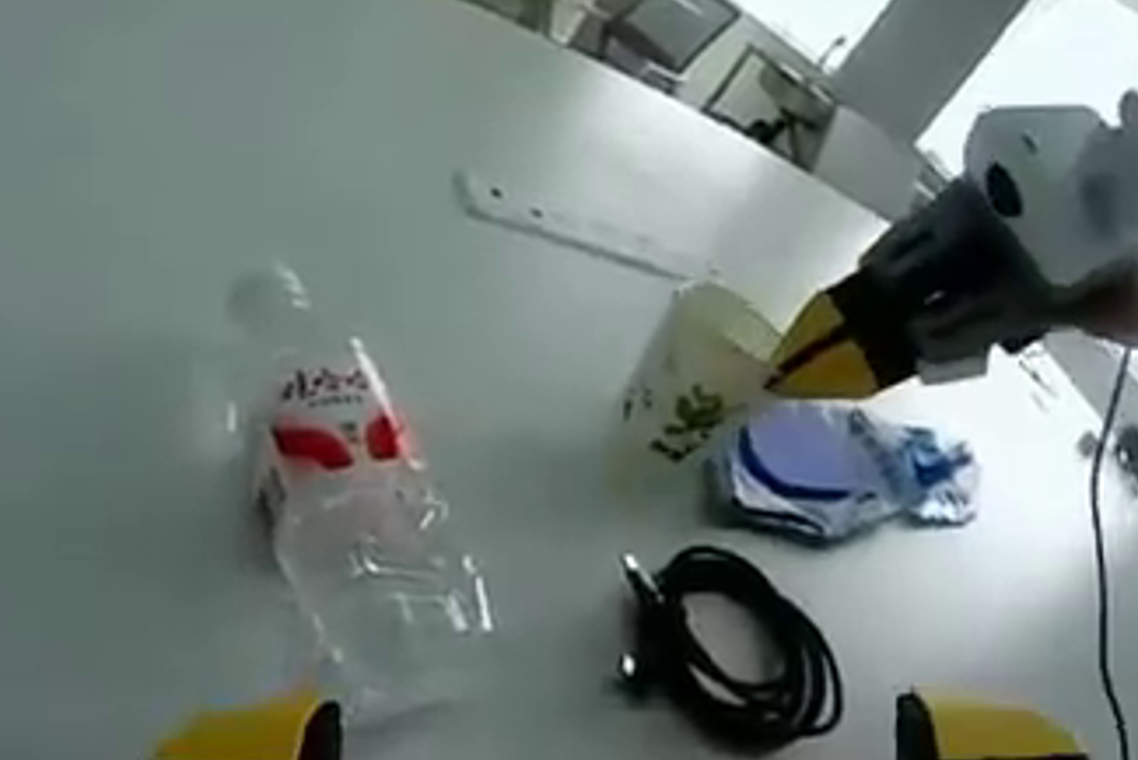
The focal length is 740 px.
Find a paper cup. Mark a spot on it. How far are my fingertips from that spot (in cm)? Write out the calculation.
Where the fingertips would meet: pixel (604, 666), depth ≈ 12.4 cm
Paper cup: pixel (705, 369), depth ≈ 32.8 cm
Forward = object depth − fingertip depth = 32.8 − 12.4 = 20.4 cm
Right of the fingertips ≈ 4.1 cm
Down from the fingertips ≈ -5.6 cm
Total distance = √(forward² + right² + down²) = √(20.4² + 4.1² + (-5.6)²) = 21.5 cm
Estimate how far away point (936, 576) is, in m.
0.501
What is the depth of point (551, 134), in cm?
69.7
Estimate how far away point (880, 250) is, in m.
0.319
